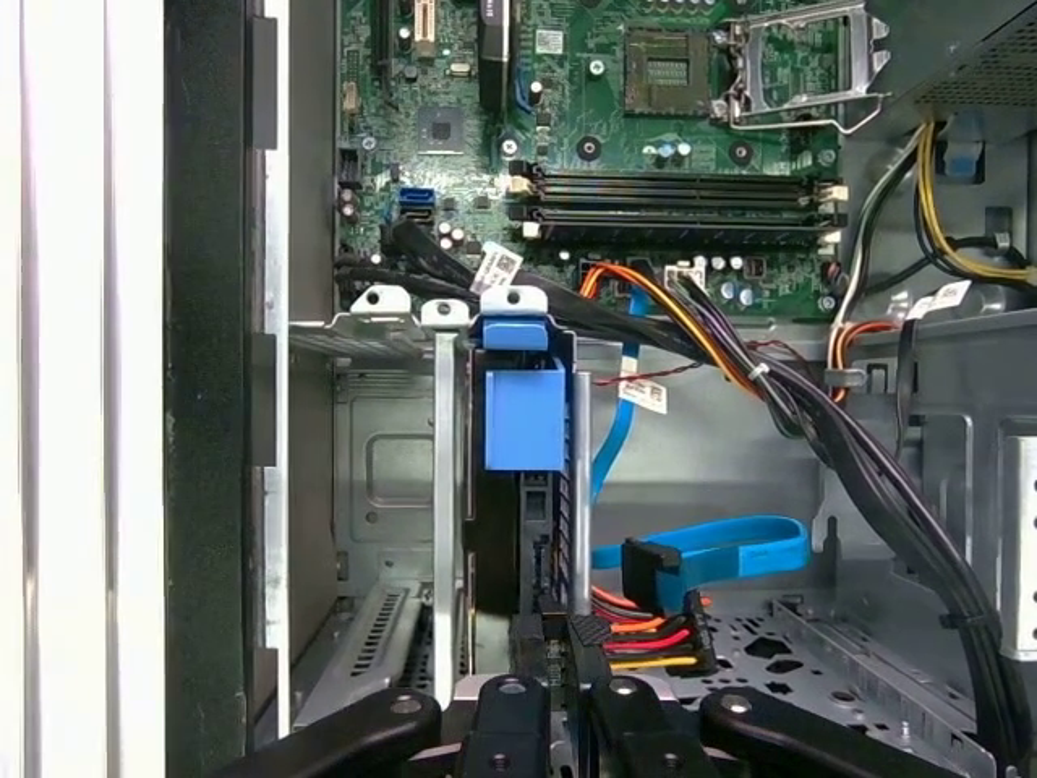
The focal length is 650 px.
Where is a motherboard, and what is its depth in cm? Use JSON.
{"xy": [553, 133], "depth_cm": 31.0}
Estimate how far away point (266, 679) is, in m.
0.16
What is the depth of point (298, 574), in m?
0.24
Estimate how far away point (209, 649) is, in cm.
14.8
